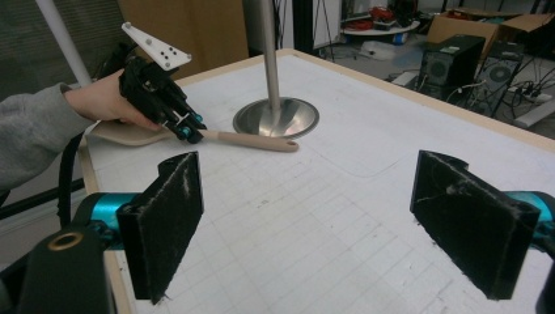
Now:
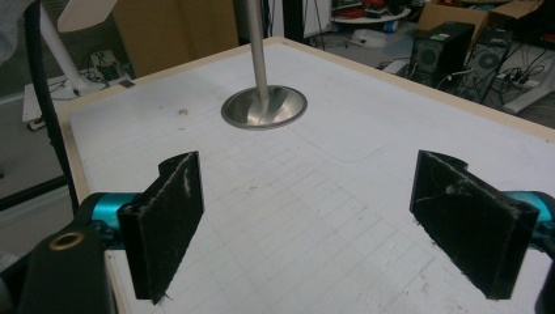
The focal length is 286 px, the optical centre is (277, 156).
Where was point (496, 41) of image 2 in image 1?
[508, 54]
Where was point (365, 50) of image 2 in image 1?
[374, 61]
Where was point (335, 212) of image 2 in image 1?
[349, 229]
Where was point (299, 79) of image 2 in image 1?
[310, 91]
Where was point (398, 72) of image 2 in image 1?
[407, 84]
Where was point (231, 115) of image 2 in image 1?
[242, 127]
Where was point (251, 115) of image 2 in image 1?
[263, 127]
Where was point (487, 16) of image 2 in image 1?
[497, 29]
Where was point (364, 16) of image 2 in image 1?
[373, 28]
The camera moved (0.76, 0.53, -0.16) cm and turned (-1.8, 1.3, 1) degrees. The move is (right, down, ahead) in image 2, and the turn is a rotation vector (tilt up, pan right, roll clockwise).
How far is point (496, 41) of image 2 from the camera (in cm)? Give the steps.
Match in image 1: (508, 54)
Lens distortion: small
Corrected for the turn = (508, 54) rotated by (1.8, -1.3, -1) degrees = (498, 42)
Shift in x = 498 - 496 = 2 px, too small to triangulate
Depth by eye: about 147.9 cm
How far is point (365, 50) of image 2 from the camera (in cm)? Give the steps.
Match in image 1: (374, 61)
Lens distortion: small
Corrected for the turn = (374, 61) rotated by (1.8, -1.3, -1) degrees = (366, 50)
Shift in x = 366 - 365 = 1 px, too small to triangulate
Depth by eye: about 268.6 cm
